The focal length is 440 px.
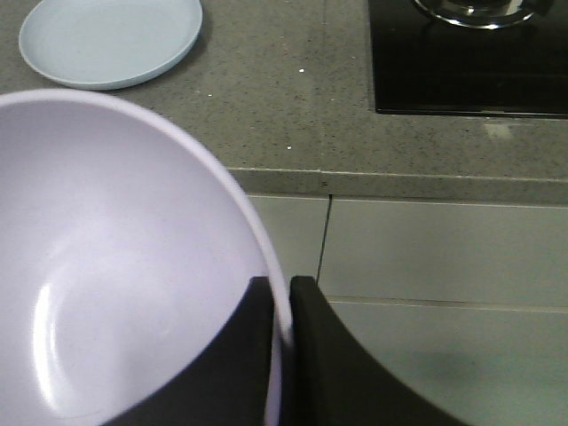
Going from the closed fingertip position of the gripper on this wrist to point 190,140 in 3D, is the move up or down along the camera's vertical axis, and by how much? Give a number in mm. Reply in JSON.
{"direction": "up", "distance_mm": 48}

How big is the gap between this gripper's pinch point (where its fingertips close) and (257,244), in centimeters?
1.9

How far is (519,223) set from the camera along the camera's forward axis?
1.676 ft

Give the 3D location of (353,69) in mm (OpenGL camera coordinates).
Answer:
(89, 164, -562)

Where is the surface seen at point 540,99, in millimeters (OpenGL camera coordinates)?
(305, 118, -529)

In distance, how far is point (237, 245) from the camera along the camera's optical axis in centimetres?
14.4

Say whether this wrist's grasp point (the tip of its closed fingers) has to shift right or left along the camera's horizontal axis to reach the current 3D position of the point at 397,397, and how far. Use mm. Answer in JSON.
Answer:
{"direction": "right", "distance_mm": 17}

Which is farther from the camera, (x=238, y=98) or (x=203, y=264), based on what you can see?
(x=238, y=98)

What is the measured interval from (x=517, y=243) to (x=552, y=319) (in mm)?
244

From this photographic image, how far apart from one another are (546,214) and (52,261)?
1.654ft

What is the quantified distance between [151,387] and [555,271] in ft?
1.914

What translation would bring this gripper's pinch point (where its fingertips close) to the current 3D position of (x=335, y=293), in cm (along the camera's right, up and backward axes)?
(7.6, -11.0, -52.6)

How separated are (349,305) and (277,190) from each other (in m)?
0.260

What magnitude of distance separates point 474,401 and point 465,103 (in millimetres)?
675

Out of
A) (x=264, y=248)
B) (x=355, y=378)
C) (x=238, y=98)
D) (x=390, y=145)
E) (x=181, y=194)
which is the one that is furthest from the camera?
(x=238, y=98)

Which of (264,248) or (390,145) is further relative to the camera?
(390,145)

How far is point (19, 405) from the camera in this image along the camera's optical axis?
15.1 centimetres

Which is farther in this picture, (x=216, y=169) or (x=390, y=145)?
(x=390, y=145)

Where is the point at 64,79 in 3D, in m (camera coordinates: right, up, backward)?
(-0.261, 0.142, -0.527)

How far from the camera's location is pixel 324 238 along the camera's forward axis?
0.556 metres

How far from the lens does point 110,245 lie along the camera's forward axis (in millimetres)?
164

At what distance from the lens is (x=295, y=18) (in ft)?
2.054

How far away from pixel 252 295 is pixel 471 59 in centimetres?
56.7

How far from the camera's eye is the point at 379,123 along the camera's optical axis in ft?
1.674

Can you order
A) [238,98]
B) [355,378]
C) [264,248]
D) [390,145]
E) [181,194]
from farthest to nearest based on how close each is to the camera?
[238,98] > [390,145] > [181,194] > [264,248] > [355,378]

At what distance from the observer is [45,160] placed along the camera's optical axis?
15.0cm

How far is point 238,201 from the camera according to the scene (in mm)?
127
